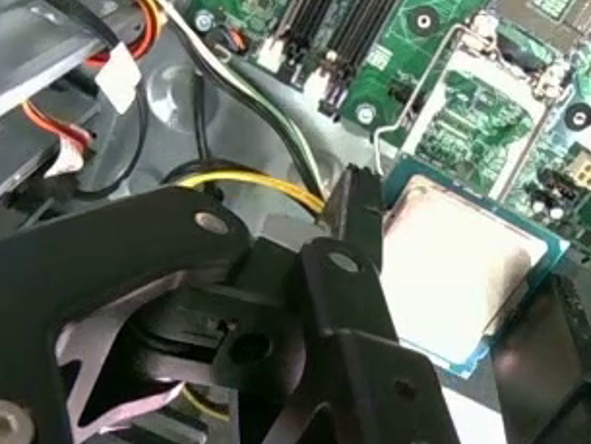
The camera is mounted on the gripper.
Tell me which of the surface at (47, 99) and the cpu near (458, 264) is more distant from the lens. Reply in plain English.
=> The surface at (47, 99) is the more distant one.
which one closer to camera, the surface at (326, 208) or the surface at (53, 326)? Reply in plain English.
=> That would be the surface at (53, 326).
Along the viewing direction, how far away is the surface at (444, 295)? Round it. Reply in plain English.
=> Somewhere near 15 centimeters.
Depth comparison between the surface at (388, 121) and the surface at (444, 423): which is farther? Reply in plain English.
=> The more distant is the surface at (388, 121).
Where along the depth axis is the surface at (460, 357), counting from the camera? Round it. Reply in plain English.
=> About 15 centimeters.
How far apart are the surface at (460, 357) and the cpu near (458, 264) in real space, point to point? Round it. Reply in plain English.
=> I get 2 centimeters.
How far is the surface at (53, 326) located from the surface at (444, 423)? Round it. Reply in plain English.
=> My estimate is 4 centimeters.
